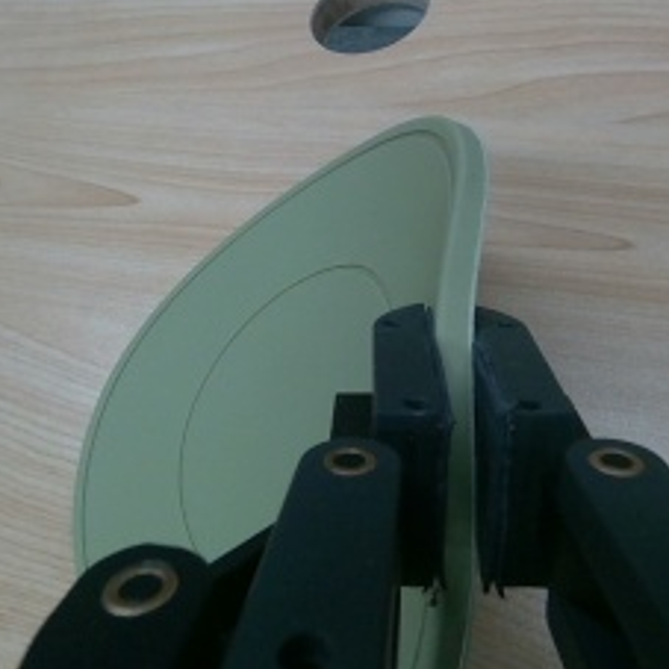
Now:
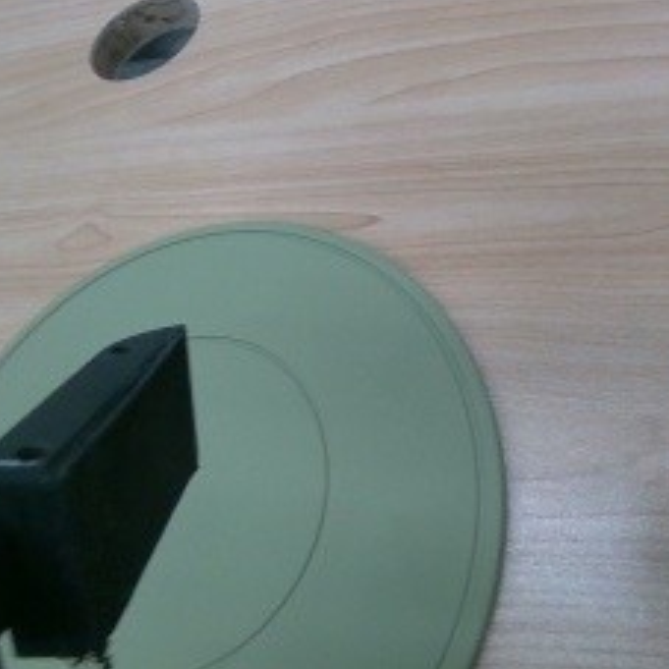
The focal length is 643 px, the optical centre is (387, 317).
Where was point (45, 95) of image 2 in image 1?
[264, 56]
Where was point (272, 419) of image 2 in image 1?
hidden
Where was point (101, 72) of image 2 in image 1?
[318, 38]
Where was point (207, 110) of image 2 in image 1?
[443, 100]
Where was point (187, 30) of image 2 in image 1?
[404, 7]
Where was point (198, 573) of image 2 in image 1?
hidden
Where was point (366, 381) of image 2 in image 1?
[631, 409]
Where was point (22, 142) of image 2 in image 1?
[241, 102]
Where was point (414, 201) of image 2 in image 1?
out of view
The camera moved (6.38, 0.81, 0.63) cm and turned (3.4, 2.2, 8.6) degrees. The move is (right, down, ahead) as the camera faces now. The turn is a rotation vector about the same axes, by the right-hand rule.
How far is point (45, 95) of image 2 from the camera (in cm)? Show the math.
Same point in image 1: (264, 56)
Lens distortion: small
With the camera's turn undone = (264, 56) rotated by (-3.4, -2.2, -8.6) degrees = (207, 120)
Disparity in x = 207 - 45 = 162 px
Pixels from centre = 207 - 387 = -180 px
Depth = (focal length × move right - pixels from centre × move ahead) / disparity = (643 × 6.38 - (-180) × 0.63) / 162 = (4102.34 - (-113.4)) / 162 = 4215.74 / 162 = 26.0 cm
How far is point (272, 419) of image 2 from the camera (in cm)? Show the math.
Same point in image 1: hidden, so can't triangulate
Depth ≈ 15.8 cm
